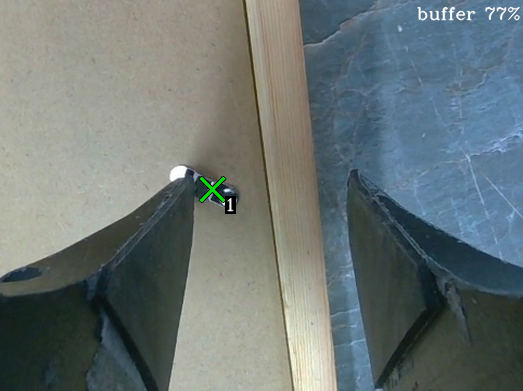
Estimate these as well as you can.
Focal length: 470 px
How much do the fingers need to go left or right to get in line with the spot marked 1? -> left by 0.02 m
